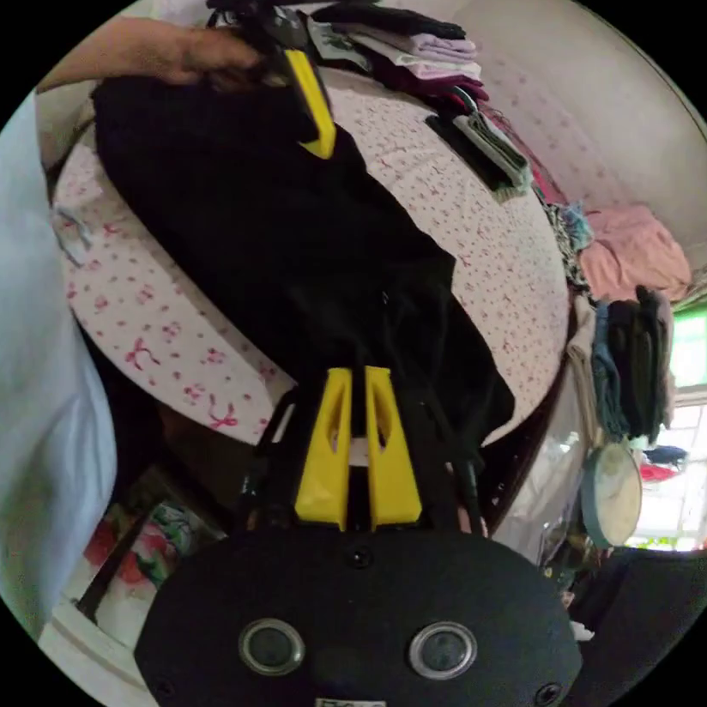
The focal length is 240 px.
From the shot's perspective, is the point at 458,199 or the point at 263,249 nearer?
the point at 263,249

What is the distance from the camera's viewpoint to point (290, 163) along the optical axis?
0.242 metres

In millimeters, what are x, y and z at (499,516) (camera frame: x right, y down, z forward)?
(245, 266, 295)

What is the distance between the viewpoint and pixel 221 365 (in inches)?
8.12

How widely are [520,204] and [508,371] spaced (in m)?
0.610

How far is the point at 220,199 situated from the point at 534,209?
96.7 cm

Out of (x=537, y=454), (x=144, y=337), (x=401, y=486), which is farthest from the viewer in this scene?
(x=537, y=454)

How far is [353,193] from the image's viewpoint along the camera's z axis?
0.874ft

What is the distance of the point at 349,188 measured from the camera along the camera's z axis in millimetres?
266

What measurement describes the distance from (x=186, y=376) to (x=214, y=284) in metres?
0.091

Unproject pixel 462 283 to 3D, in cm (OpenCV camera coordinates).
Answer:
(17.5, -11.5, 35.7)

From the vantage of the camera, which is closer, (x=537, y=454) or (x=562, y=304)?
(x=537, y=454)

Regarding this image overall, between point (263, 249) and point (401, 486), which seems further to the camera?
point (263, 249)

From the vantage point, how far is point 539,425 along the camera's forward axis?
1.305ft

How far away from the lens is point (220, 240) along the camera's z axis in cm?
20.7

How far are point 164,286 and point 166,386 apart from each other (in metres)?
0.101

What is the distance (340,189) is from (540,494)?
0.622 m

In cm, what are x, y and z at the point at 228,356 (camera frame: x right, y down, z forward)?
(-11.8, 0.1, 21.0)

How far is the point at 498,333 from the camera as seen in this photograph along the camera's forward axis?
377 millimetres

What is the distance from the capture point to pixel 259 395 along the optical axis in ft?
0.704

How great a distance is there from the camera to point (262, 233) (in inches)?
8.75

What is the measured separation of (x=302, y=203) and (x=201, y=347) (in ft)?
0.619

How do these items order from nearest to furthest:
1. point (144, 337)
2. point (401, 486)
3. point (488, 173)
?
1. point (401, 486)
2. point (144, 337)
3. point (488, 173)
